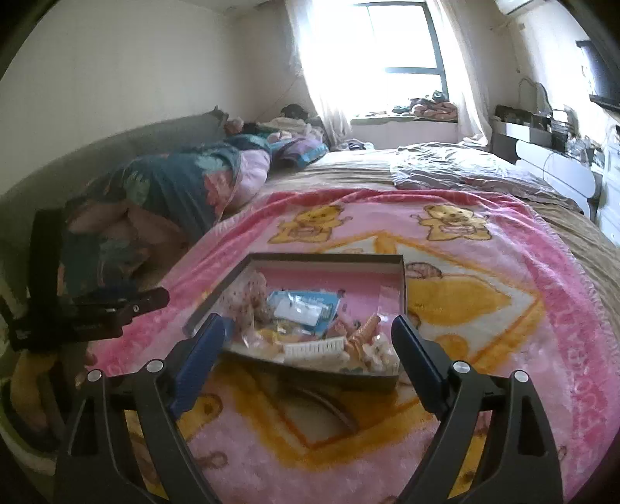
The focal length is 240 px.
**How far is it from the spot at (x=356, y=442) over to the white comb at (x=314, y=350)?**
approx. 115 mm

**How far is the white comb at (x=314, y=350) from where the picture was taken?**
approx. 251 mm

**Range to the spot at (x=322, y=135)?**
approx. 2402 mm

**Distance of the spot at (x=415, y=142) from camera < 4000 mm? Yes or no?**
yes

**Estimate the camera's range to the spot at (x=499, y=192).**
approx. 594 mm

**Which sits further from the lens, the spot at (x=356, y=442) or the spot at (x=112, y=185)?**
the spot at (x=112, y=185)

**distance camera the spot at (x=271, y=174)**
approx. 1351 mm

